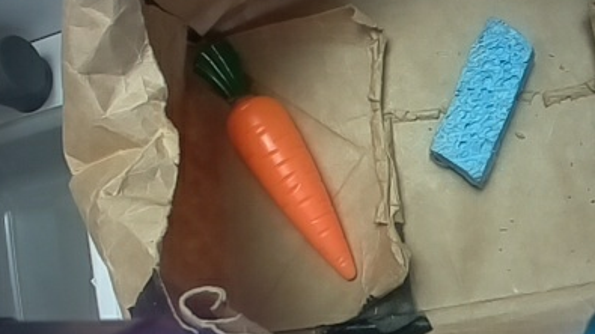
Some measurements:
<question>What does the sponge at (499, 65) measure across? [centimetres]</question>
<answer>2.5 centimetres</answer>
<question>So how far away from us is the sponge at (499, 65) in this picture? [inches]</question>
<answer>8.4 inches</answer>
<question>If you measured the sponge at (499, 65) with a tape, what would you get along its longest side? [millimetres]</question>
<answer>66 millimetres</answer>
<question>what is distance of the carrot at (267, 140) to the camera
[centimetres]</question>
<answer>22.5 centimetres</answer>
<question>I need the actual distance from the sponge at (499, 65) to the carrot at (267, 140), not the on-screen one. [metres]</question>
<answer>0.107 metres</answer>
